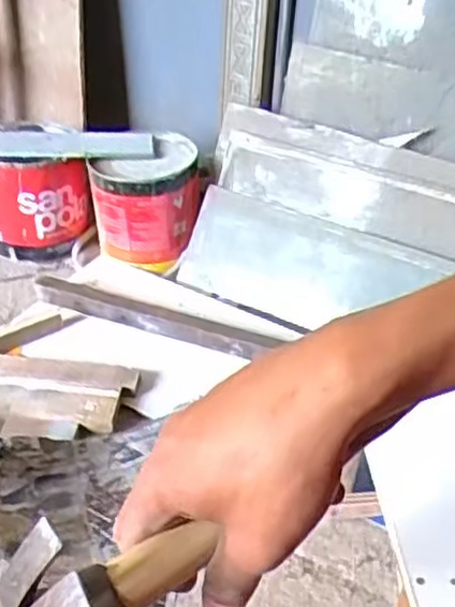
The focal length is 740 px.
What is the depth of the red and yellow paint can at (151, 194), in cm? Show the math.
Opposite edges: (154, 131), (153, 272)
True size ≈ 20.4 cm
Apparent size = √((154 − 153)² + (272 − 131)²) = 141 px
Depth = focal length × true size ÷ apparent size = 740 × 20.4 ÷ 141 = 107.1 cm
